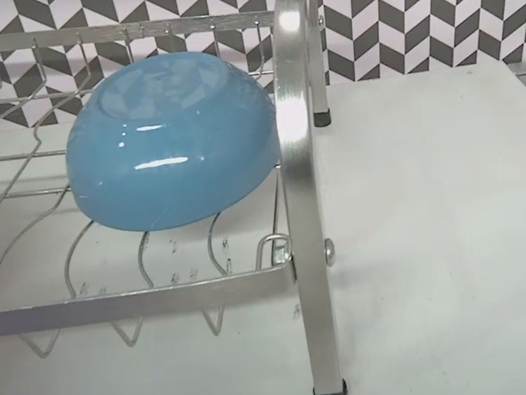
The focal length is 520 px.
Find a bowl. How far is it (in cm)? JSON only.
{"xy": [172, 145], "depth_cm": 24.0}
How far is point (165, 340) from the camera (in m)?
0.259
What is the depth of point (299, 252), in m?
0.179
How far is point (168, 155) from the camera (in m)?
0.239
